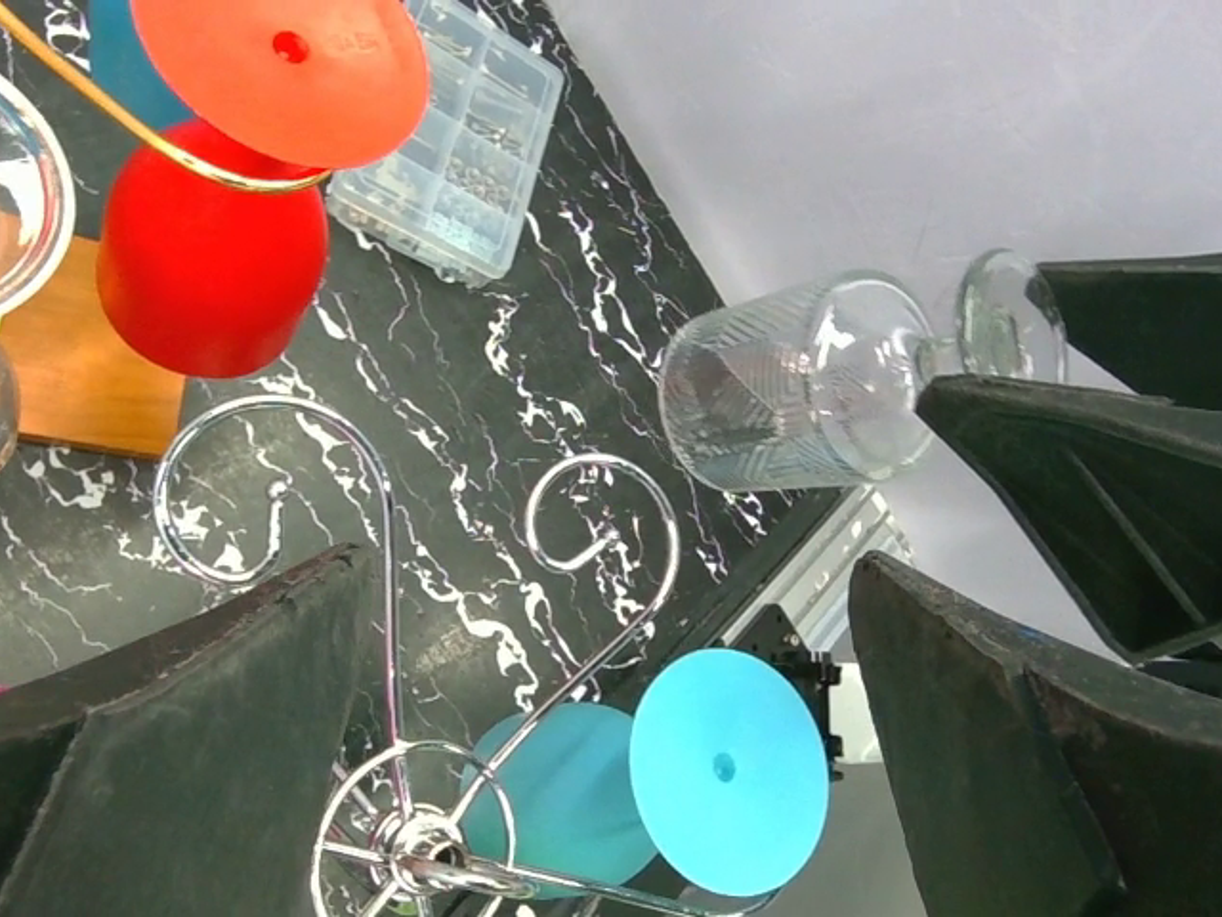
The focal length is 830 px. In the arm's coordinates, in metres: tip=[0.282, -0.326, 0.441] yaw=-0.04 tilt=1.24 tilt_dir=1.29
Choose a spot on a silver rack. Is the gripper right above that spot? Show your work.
Silver rack: at (413, 841)
Spot straight below the gripper: (203, 660)
Gap right in the image ≈ 0.006 m
Gap up in the image ≈ -0.059 m
Image right, in the arm's axes = (cos(yaw), sin(yaw)) = (cos(-0.04), sin(-0.04)) = (0.999, -0.040)
Image up, in the arm's axes = (-sin(yaw), cos(yaw)) = (0.040, 0.999)
Move = gap right × image right + gap up × image up = 0.006 × (0.999, -0.040) + (-0.059) × (0.040, 0.999) = (0.004, -0.059) m
Goal = tip + move = (0.282, -0.326) + (0.004, -0.059) = (0.286, -0.385) m
Length of the move = √(0.004² + (-0.059)²) = 0.059 m
Lined up (within 0.02 m)? 0.059 ≥ 0.02, so no
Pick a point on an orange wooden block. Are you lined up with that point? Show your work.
Orange wooden block: at (98, 396)
Spot straight below the gripper: (203, 660)
Gap right in the image ≈ -0.077 m
Gap up in the image ≈ 0.141 m
Image right, in the arm's axes = (cos(yaw), sin(yaw)) = (cos(-0.04), sin(-0.04)) = (0.999, -0.040)
Image up, in the arm's axes = (-sin(yaw), cos(yaw)) = (0.040, 0.999)
Move = gap right × image right + gap up × image up = -0.077 × (0.999, -0.040) + 0.141 × (0.040, 0.999) = (-0.071, 0.144) m
Goal = tip + move = (0.282, -0.326) + (-0.071, 0.144) = (0.211, -0.182) m
Length of the move = √((-0.071)² + 0.144²) = 0.161 m
Lined up (within 0.02 m)? 0.161 ≥ 0.02, so no
